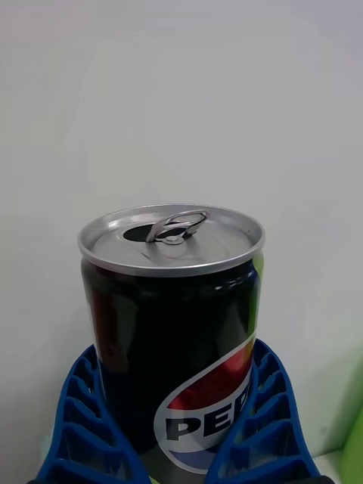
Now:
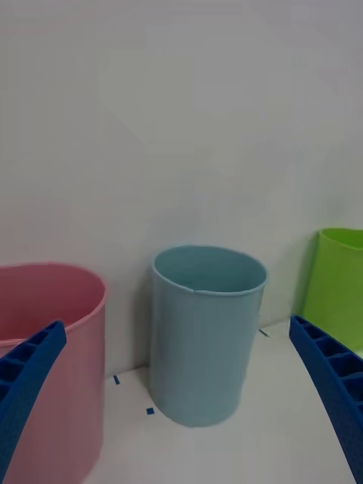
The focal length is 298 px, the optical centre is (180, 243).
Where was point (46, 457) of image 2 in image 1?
out of view
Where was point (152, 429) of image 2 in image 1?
out of view
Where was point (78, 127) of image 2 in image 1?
out of view
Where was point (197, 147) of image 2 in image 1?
[194, 192]
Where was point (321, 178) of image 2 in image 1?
out of view
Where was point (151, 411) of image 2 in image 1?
out of view
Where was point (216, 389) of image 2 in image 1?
out of view
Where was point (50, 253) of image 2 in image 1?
out of view
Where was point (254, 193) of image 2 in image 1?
[291, 277]
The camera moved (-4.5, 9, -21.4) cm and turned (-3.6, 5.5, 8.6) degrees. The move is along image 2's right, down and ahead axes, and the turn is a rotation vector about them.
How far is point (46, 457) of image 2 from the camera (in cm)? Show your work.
Same point in image 1: out of view, so can't triangulate
Depth by eye ≈ 30.3 cm
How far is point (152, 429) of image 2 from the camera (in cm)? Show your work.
Same point in image 1: out of view, so can't triangulate
Depth by eye ≈ 41.9 cm
